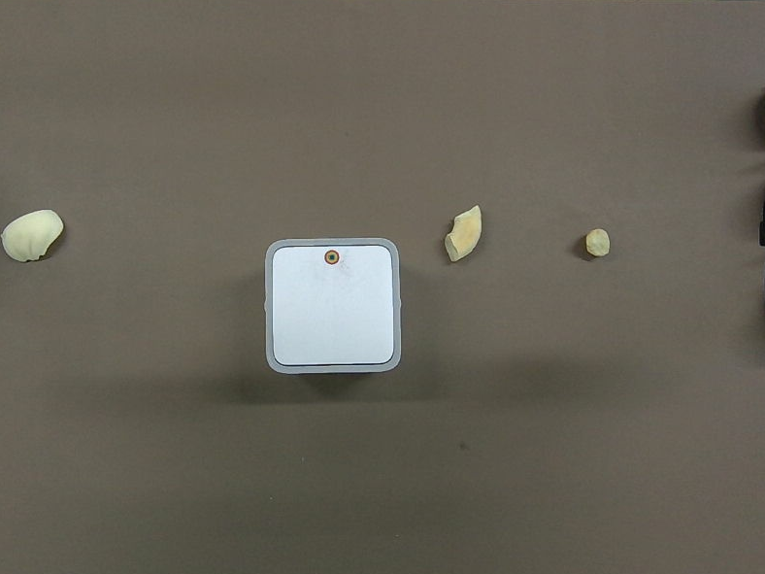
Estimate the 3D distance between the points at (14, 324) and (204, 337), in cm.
24.3
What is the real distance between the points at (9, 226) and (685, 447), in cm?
89.3
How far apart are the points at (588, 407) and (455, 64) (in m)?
0.48
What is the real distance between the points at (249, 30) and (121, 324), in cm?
42.4
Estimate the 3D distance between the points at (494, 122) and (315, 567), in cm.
61.2
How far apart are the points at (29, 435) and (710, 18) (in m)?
1.04
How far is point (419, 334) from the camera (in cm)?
84.8
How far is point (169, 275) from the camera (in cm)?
85.4
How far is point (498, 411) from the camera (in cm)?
84.1
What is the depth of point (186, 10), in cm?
89.1
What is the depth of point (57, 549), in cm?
81.4
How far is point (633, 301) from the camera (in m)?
0.85
